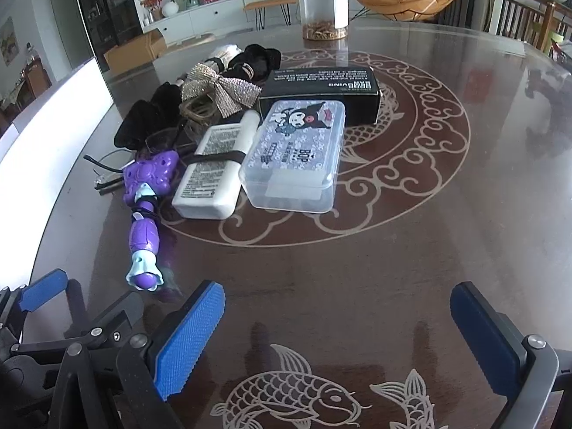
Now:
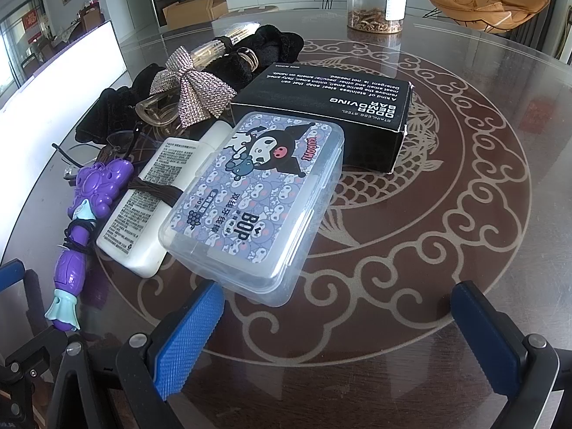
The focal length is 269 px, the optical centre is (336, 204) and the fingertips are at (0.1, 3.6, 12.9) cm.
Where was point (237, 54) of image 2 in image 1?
[240, 67]
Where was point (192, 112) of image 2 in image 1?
[229, 106]
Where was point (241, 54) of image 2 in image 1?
[241, 67]
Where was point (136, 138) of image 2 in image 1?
[180, 132]
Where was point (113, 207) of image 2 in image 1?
[175, 181]
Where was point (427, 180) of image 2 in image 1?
[398, 124]
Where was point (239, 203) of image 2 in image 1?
[295, 146]
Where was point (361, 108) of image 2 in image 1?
[350, 86]
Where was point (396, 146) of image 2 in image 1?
[377, 105]
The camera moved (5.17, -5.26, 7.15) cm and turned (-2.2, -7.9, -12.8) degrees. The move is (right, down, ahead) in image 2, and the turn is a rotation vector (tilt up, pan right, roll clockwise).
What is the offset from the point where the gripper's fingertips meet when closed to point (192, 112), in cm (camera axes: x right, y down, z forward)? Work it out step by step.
Same point in image 1: (229, 106)
Lens distortion: too large to triangulate
Estimated depth ≈ 15.3 cm
Right of the camera ≈ -9.6 cm
Down from the camera ≈ -6.1 cm
Offset = (right, down, depth) − fingertips = (-9.6, -6.1, 15.3) − (0.1, 3.6, 12.9) = (-9.7, -9.7, 2.4) cm
Between the fingers? no
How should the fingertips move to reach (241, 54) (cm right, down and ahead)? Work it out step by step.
Same point in image 1: (241, 67)
Lens distortion: too large to triangulate
Estimated depth ≈ 20.4 cm
Right of the camera ≈ -8.6 cm
Down from the camera ≈ -13.5 cm
Offset = (right, down, depth) − fingertips = (-8.6, -13.5, 20.4) − (0.1, 3.6, 12.9) = (-8.7, -17.1, 7.5) cm
Between the fingers? no
